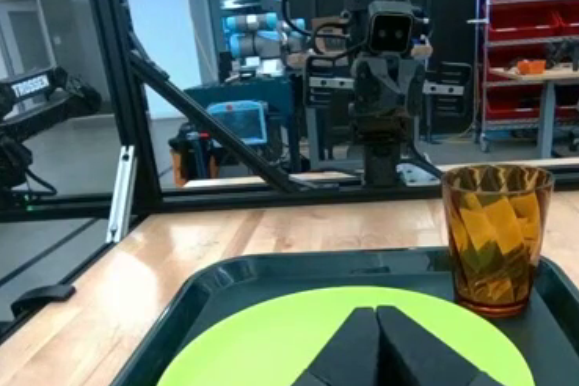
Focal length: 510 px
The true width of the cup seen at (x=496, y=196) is 7 cm.
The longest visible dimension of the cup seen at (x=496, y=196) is 13 cm.
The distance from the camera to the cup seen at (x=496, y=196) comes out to 38 cm.
